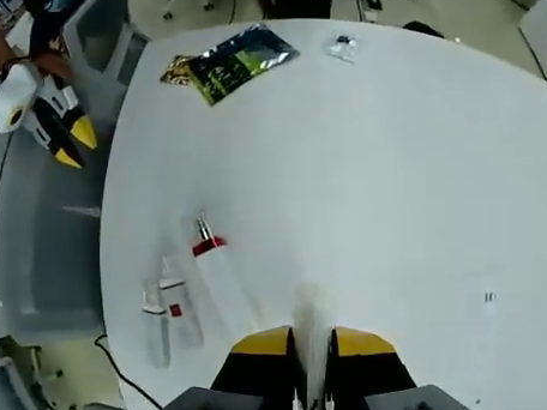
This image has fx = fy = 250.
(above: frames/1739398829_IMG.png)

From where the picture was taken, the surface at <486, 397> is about 0.211 metres away.
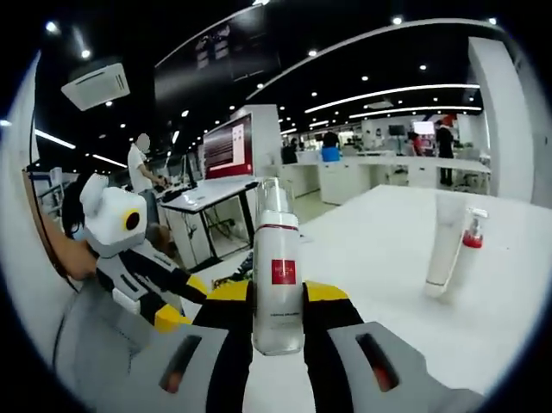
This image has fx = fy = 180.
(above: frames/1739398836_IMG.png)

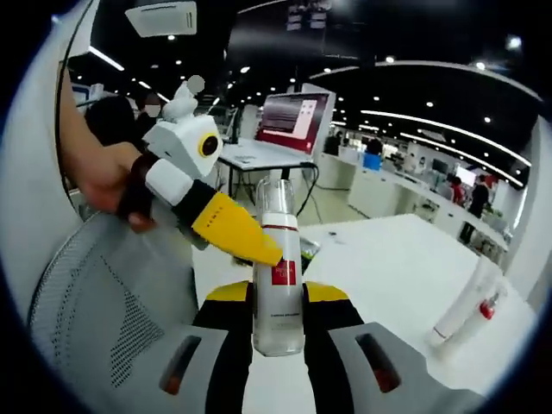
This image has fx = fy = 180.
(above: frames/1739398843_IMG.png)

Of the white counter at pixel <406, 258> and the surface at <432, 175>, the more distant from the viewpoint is the surface at <432, 175>.
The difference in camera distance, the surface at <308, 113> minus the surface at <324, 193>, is -3.012 metres.
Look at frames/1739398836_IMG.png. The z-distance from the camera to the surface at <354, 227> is 0.545 metres.
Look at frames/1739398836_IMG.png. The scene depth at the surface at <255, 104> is 4.470 metres.
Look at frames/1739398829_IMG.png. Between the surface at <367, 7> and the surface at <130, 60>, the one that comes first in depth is the surface at <130, 60>.
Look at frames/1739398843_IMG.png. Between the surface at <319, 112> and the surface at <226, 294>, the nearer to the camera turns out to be the surface at <226, 294>.
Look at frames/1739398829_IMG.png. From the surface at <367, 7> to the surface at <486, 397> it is 1.909 metres.
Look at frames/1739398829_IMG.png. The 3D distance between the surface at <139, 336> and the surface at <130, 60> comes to 0.917 metres.
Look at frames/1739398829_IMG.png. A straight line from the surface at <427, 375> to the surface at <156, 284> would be 0.385 metres long.
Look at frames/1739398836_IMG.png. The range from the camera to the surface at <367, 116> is 4.980 metres.
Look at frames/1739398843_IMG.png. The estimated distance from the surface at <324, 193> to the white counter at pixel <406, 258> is 3.196 metres.
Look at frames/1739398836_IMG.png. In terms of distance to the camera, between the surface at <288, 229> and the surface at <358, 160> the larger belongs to the surface at <358, 160>.
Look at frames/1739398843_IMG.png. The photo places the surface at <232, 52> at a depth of 0.561 metres.
